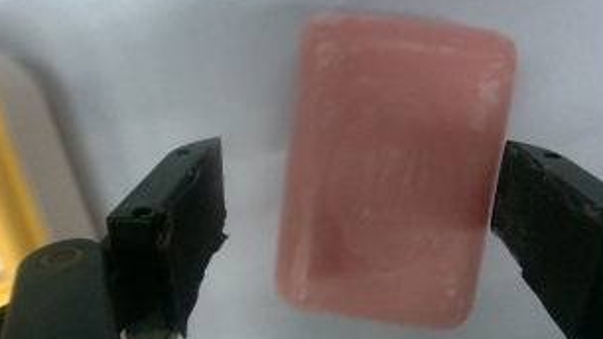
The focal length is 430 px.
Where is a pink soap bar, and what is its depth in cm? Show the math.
Location: (404, 95)
Edge pixels: (373, 317), (413, 20)
Apparent size = sqrt((413 - 373)^2 + (317 - 20)^2) = 300 px
Actual size ≈ 7.4 cm
Depth = focal length * actual size / apparent size = 430 * 7.4 / 300 = 10.6 cm
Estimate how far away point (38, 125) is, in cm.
11.7
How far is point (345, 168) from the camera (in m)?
0.104
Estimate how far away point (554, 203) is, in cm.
7.7
